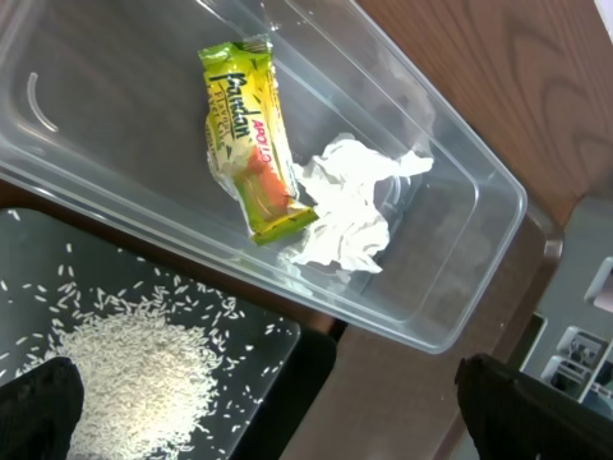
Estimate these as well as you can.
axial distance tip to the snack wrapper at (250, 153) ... 191mm
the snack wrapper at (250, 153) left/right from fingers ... Left 10mm
